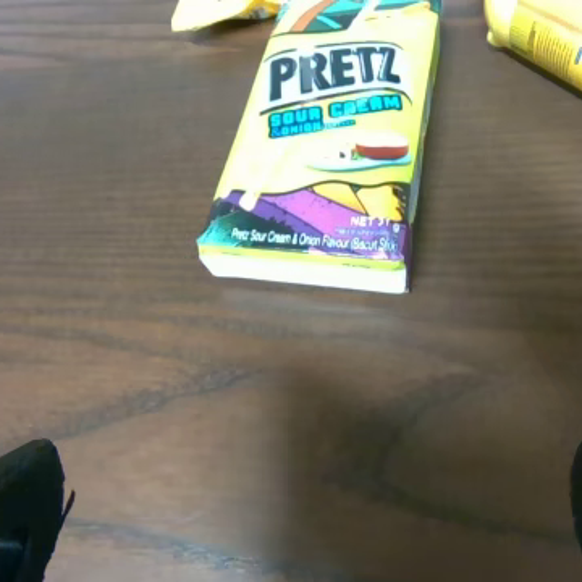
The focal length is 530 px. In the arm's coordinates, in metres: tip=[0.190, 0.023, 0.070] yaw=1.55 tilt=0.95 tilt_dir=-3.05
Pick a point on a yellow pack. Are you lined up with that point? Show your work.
Yellow pack: at (316, 199)
Spot straight below the gripper: (347, 524)
Error right in the image ≈ -0.006 m
Error up in the image ≈ 0.104 m
Image right, in the arm's axes = (cos(yaw), sin(yaw)) = (cos(1.55), sin(1.55)) = (0.021, 1.000)
Image up, in the arm's axes = (-sin(yaw), cos(yaw)) = (-1.000, 0.021)
Move = error right × image right + error up × image up = -0.006 × (0.021, 1.000) + 0.104 × (-1.000, 0.021) = (-0.104, -0.004) m
Goal = tip + move = (0.190, 0.023) + (-0.104, -0.004) = (0.086, 0.019) m
Distance to move = √((-0.104)² + (-0.004)²) = 0.104 m
Lined up (within 0.02 m)? 0.104 ≥ 0.02, so no
